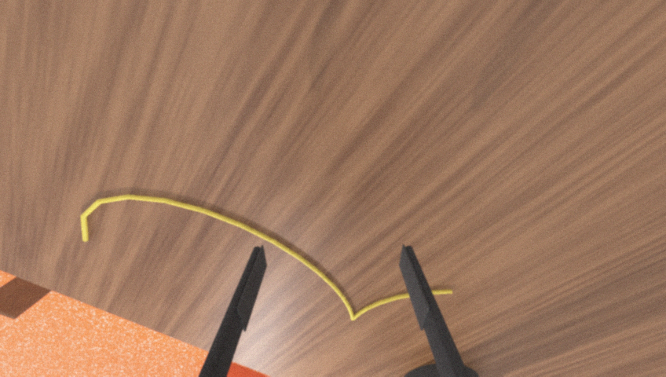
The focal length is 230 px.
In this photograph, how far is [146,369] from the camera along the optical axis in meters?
1.891

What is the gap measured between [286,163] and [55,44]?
133 millimetres

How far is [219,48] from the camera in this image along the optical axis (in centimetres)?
11.8

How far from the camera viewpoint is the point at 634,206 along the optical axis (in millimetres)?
151

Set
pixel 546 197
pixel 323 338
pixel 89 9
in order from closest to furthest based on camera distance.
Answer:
pixel 89 9, pixel 546 197, pixel 323 338

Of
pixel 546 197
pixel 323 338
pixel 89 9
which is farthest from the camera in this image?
pixel 323 338

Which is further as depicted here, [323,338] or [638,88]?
[323,338]

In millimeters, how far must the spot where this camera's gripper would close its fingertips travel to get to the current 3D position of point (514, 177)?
124

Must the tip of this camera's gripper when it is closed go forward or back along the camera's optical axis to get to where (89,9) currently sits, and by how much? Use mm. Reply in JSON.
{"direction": "back", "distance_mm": 19}

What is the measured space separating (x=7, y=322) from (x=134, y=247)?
275.6cm

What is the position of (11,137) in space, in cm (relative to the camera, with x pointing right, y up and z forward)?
(-20.5, 3.3, 14.6)

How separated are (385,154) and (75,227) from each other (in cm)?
24.4

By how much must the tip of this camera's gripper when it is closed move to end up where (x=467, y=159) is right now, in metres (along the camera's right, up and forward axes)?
(0.083, 0.056, 0.009)

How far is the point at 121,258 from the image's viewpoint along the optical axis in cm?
19.5

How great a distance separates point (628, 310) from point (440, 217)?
205mm

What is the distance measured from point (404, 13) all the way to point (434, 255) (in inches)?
6.27

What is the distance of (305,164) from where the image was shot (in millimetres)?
147

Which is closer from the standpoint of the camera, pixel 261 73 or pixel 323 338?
pixel 261 73

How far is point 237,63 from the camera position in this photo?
12.1cm

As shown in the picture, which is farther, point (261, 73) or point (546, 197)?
point (546, 197)

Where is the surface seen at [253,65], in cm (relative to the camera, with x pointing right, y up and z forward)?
(-4.2, 6.5, 12.1)

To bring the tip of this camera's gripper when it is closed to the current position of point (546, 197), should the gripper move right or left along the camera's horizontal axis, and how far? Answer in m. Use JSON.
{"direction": "right", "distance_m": 0.140}

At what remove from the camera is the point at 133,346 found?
1724 mm

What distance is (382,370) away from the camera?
0.266 m

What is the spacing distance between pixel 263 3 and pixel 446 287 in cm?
23.2

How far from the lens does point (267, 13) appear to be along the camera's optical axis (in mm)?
110

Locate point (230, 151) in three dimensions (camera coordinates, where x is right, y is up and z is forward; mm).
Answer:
(-65, 24, 144)
